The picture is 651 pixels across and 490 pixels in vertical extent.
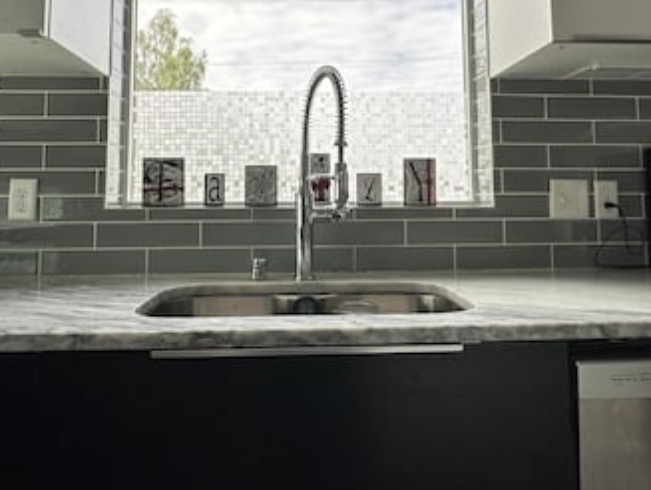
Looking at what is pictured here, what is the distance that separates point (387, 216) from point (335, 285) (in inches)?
11.0

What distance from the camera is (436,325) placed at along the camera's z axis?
3.14 feet

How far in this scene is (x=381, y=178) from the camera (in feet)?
5.53

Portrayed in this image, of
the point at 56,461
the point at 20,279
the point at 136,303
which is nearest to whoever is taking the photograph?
the point at 56,461

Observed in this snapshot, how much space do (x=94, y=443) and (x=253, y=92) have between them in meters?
1.09

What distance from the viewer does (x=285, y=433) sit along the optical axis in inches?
38.5

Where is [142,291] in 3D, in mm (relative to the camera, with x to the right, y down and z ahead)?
(-417, 99, 1370)

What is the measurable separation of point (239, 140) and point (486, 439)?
3.55 feet

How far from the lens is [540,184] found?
1.69 m

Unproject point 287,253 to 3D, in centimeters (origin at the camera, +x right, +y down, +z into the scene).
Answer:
(-10, 2, 165)

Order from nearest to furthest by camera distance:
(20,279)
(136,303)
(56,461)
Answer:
1. (56,461)
2. (136,303)
3. (20,279)

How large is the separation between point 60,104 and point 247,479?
1.12m

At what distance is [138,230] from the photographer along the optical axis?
5.27 feet

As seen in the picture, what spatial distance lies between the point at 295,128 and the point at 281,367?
3.08 ft

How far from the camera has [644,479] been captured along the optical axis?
102 cm

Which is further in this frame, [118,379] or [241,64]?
[241,64]

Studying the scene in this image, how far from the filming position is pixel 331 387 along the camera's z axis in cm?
98

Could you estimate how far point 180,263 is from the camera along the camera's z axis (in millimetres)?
1618

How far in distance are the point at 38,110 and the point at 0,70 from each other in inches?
5.3

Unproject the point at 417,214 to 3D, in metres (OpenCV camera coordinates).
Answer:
(0.26, -0.09, 1.67)

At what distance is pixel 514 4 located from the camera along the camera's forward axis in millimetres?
1424

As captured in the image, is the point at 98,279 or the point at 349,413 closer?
the point at 349,413

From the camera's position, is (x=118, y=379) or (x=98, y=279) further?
(x=98, y=279)
